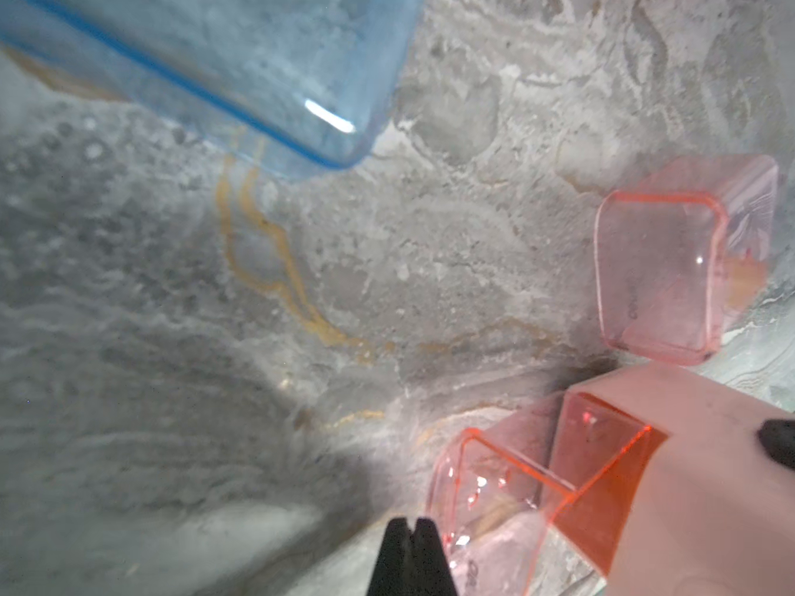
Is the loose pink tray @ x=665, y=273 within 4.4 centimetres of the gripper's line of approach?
No.
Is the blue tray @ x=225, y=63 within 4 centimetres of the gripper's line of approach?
No.
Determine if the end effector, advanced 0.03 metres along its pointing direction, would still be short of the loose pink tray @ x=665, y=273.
Yes.
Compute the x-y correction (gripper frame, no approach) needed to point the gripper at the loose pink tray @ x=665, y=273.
Shift 0.078 metres right and 0.045 metres up.
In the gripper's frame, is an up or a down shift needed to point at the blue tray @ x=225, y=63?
Shift up.
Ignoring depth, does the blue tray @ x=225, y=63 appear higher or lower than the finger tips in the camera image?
In the camera image, the blue tray @ x=225, y=63 appears higher than the finger tips.
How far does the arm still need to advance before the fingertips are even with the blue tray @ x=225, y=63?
It's 0.011 metres.
